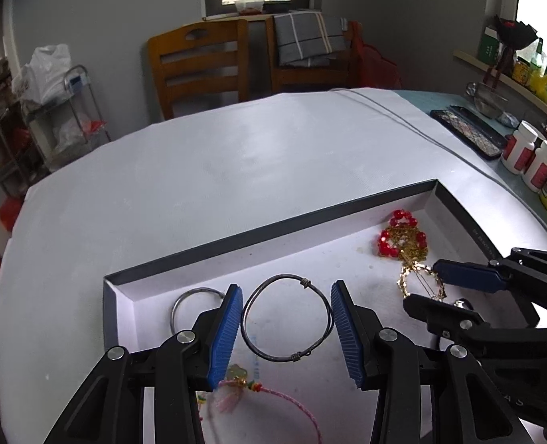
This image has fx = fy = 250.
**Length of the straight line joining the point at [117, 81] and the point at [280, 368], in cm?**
118.0 cm

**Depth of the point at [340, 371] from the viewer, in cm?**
13.5 cm

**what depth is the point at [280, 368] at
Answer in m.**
0.139 m

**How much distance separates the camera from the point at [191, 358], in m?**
0.071 m

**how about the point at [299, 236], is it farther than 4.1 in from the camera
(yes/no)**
yes

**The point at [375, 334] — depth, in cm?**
7.5 cm

